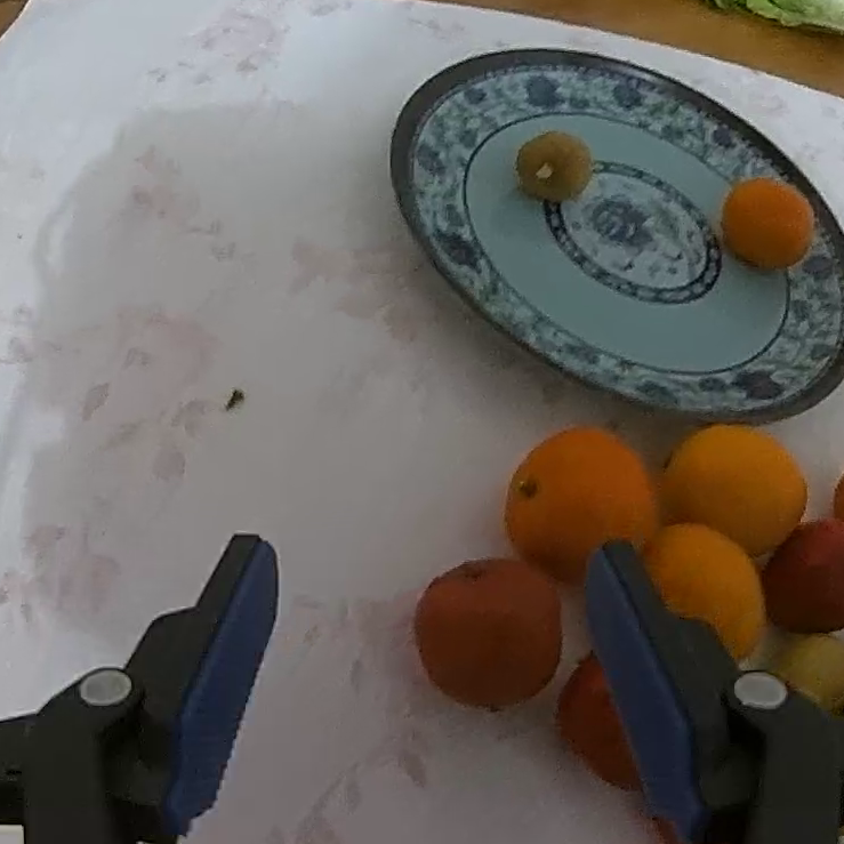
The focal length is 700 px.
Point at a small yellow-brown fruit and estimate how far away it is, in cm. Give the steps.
Location: (554, 167)
Edges: (515, 166), (593, 166)
Apparent size = 593 - 515 = 78 px
Physical size: about 2.6 cm
Distance = focal length * physical size / apparent size = 700 * 2.6 / 78 = 23.3 cm
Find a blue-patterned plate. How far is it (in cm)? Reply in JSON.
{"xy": [617, 286], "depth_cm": 21.7}
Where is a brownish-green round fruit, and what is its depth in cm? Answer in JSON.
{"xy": [820, 667], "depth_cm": 14.1}
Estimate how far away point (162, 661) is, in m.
0.080
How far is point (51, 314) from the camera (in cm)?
18.0
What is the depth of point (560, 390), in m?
0.196
